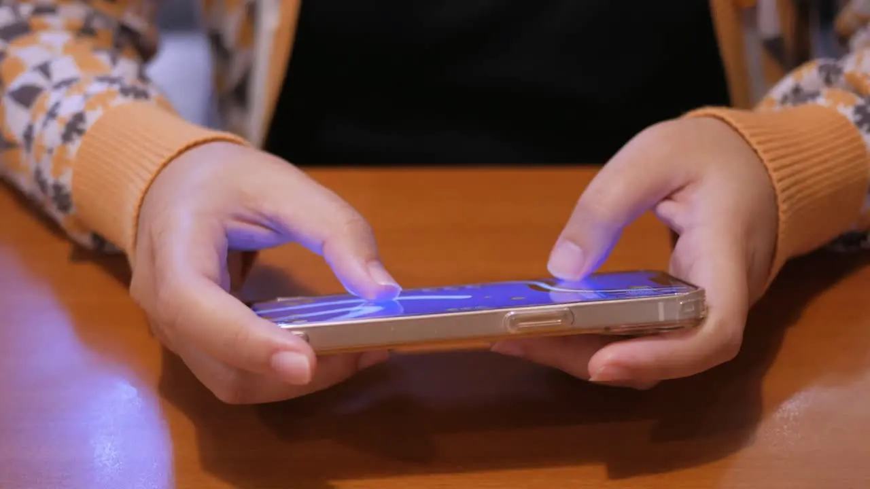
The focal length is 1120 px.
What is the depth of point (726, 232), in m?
0.420
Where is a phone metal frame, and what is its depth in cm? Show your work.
Location: (507, 322)
Opposite edges: (281, 327), (705, 309)
Span in pixels = √((705 − 281)² + (327 − 309)²) = 424 px
Physical span ≈ 13.7 cm
Distance = focal length × physical span / span in pixels = 1120 × 13.7 / 424 = 36.2 cm
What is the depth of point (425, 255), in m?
0.527
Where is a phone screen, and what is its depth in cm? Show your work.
Location: (472, 299)
Opposite edges: (259, 313), (690, 285)
Span in pixels = √((690 − 259)² + (313 − 285)²) = 432 px
Physical span ≈ 15.1 cm
Distance = focal length × physical span / span in pixels = 1120 × 15.1 / 432 = 39.1 cm
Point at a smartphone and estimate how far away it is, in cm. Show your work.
Location: (491, 312)
Opposite edges: (261, 316), (703, 302)
Span in pixels = √((703 − 261)² + (316 − 302)²) = 442 px
Physical span ≈ 14.5 cm
Distance = focal length × physical span / span in pixels = 1120 × 14.5 / 442 = 36.7 cm
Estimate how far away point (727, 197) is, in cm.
43.3
